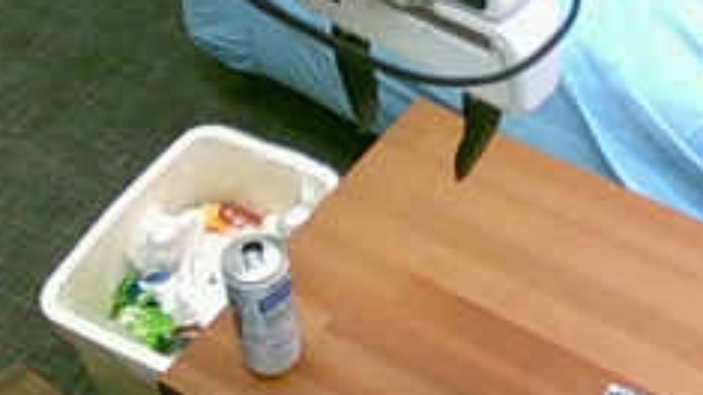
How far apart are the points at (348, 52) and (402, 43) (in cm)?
6.7
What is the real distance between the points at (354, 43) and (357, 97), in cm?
5.0
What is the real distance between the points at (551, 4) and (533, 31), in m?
0.02
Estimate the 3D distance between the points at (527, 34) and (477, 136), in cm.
11.6
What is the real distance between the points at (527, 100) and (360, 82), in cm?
15.5
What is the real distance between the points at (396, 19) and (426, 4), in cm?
3.0
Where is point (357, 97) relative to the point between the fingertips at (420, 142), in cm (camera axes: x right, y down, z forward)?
-4.5, -3.2, -0.4
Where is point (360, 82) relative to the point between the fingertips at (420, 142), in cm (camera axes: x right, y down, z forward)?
-4.3, -4.2, -1.7
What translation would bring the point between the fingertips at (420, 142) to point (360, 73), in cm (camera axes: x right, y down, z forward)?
-4.2, -4.7, -2.4
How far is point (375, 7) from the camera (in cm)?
76.0
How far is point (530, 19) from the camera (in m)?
0.69
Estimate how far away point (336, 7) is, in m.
0.79
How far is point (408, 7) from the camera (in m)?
0.74
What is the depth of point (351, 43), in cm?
81.1
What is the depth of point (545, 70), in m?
0.71
